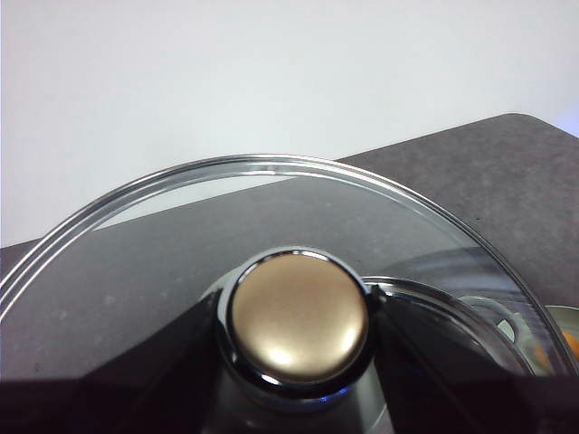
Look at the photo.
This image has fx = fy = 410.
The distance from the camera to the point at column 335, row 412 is 0.115 meters.
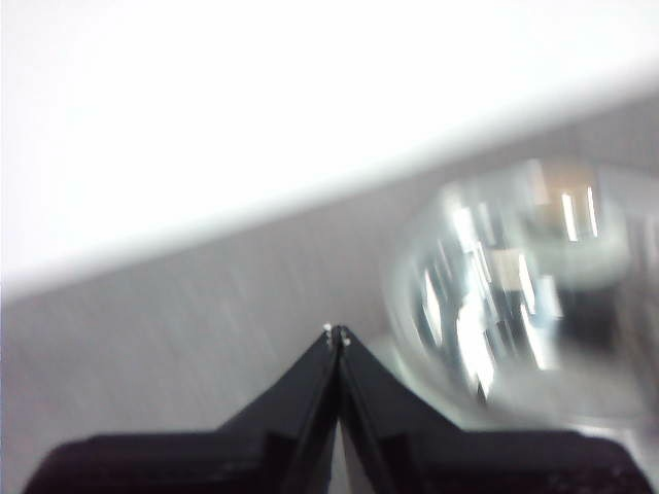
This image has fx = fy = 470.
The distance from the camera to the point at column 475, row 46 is 0.764 meters.
